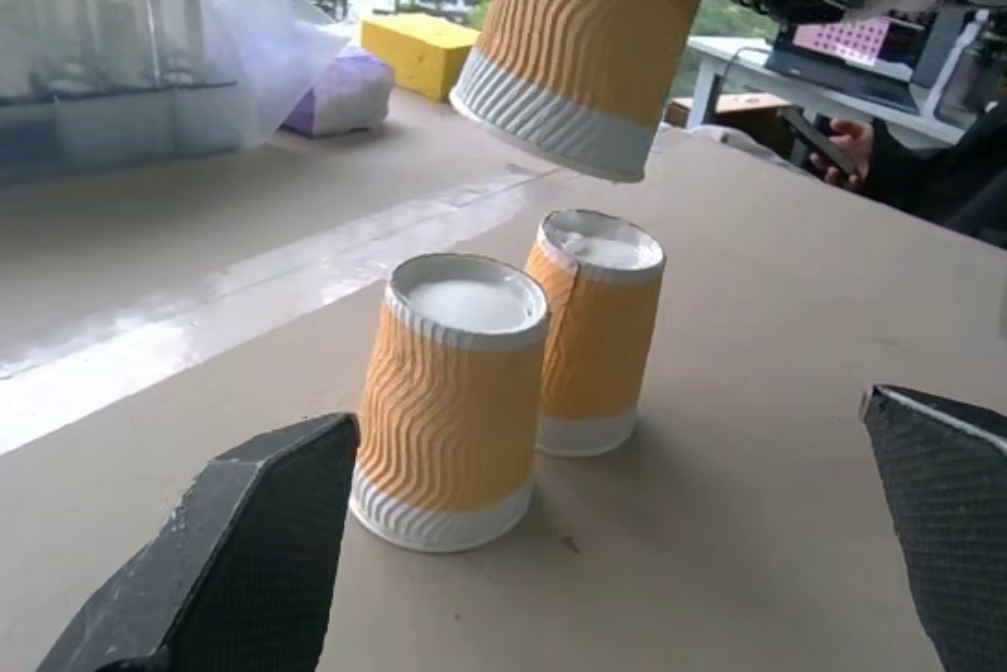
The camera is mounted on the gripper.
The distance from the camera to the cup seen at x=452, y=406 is 22.6 centimetres.
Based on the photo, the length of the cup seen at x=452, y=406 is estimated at 10.0 centimetres.
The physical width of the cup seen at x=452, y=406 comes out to 5.7 centimetres.
